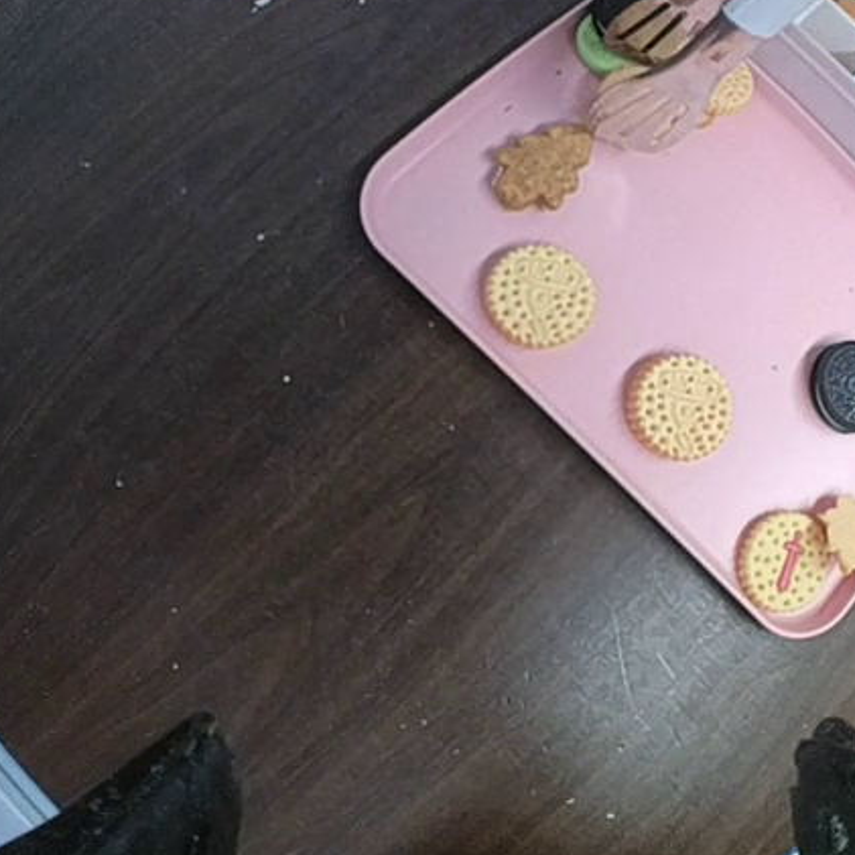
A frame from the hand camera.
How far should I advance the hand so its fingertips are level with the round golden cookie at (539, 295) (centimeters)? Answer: 22.7 centimeters.
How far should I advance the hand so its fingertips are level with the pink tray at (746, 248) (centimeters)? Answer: 26.4 centimeters.
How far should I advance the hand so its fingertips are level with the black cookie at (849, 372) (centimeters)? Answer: 22.8 centimeters.
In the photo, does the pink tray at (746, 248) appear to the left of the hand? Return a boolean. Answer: False
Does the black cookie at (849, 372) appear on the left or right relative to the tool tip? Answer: Right.
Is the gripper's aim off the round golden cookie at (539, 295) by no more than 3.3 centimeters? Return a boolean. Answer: True
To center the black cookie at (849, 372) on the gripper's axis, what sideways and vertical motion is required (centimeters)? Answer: Right: 16.4 centimeters, then down: 2.2 centimeters.
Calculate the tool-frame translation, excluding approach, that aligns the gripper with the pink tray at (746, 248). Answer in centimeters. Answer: Right: 11.4 centimeters, then up: 2.9 centimeters.
